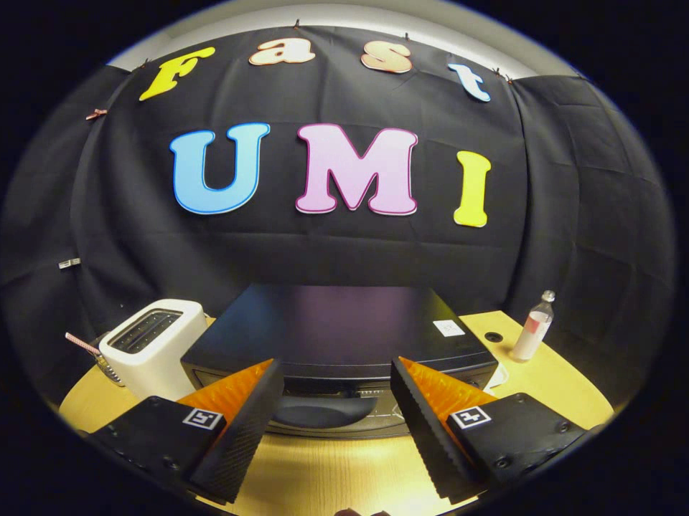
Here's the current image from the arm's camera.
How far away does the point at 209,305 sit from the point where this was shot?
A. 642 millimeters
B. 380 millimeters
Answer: A.
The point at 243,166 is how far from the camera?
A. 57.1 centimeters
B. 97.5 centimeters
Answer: A.
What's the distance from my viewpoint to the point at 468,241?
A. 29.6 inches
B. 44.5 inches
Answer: A.
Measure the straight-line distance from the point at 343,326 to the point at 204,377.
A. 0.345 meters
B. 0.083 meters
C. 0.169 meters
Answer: C.
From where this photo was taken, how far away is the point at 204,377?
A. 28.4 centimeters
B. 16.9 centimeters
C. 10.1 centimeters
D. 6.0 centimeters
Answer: B.
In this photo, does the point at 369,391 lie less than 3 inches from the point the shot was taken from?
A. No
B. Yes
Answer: A.
